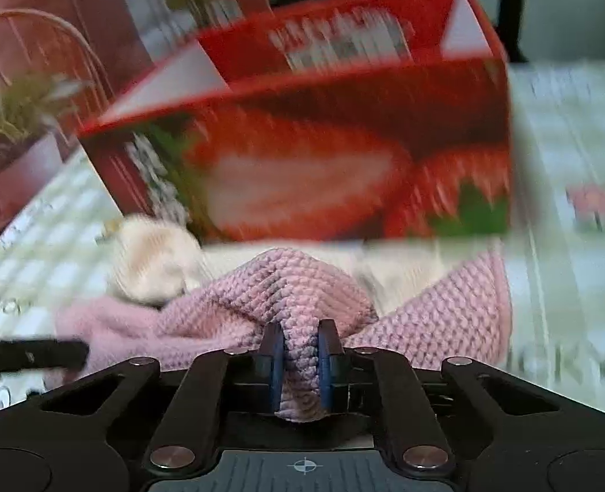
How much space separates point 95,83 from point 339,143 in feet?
2.175

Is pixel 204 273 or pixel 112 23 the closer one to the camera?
pixel 204 273

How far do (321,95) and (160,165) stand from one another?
0.453 feet

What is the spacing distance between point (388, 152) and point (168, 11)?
780 mm

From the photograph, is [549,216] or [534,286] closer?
[534,286]

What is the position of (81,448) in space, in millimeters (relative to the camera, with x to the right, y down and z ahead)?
(-34, 32, 55)

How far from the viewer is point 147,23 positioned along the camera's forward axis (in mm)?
762

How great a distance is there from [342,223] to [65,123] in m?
0.630

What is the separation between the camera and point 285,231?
0.319 metres

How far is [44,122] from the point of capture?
640 millimetres

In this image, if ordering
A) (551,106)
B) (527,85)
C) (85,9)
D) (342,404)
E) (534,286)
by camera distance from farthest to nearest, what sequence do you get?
(85,9) > (527,85) > (551,106) > (534,286) > (342,404)

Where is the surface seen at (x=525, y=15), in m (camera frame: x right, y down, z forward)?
(0.656, -0.665, 1.000)

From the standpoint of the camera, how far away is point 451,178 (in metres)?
0.249

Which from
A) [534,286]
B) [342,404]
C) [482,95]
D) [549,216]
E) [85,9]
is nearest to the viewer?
[342,404]

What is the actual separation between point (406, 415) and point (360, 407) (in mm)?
26

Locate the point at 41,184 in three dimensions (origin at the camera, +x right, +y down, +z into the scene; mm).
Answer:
(-466, -106, 662)

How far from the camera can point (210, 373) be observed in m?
0.085

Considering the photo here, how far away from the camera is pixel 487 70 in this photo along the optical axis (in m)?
0.195

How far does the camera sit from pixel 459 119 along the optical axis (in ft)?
0.723

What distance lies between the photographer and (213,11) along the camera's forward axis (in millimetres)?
883

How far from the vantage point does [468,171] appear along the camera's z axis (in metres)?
0.242

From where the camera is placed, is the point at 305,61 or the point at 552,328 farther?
the point at 305,61

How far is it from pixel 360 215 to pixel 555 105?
267 mm
